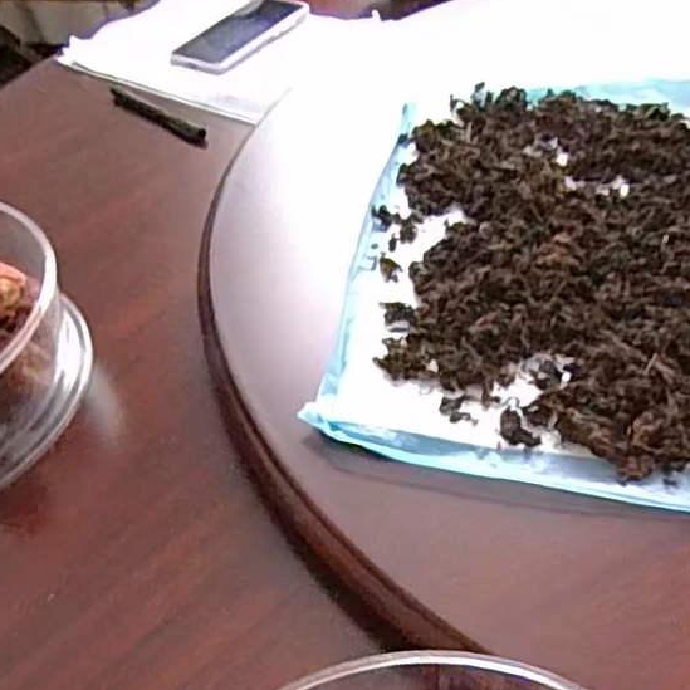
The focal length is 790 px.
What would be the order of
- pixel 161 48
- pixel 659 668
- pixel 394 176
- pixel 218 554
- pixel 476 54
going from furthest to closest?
1. pixel 161 48
2. pixel 476 54
3. pixel 394 176
4. pixel 218 554
5. pixel 659 668

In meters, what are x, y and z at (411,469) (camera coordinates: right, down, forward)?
(0.036, 0.067, 0.420)

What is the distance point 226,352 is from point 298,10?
532mm

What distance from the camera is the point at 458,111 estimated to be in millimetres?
659

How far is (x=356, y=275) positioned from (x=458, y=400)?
0.125 meters

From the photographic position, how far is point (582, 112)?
63.6 cm

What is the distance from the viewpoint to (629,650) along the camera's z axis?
1.118 ft

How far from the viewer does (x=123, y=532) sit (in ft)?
1.510

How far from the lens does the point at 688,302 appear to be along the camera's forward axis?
472mm

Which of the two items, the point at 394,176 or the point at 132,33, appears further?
the point at 132,33

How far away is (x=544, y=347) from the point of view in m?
0.470

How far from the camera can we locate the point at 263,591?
0.414m

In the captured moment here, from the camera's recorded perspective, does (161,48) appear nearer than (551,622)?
No

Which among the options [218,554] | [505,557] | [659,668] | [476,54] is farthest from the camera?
[476,54]

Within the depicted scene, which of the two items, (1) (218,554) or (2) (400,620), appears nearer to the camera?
(2) (400,620)

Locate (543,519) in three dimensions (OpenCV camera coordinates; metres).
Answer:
(0.102, 0.090, 0.395)

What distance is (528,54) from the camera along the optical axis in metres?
0.727

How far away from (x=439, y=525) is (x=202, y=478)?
0.157 meters

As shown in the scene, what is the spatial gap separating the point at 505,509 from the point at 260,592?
13.6 centimetres

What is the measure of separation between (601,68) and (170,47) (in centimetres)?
44.4

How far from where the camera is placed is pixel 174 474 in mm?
483

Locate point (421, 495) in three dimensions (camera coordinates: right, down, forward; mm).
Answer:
(40, 79, 408)

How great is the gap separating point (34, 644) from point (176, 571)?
3.10 inches
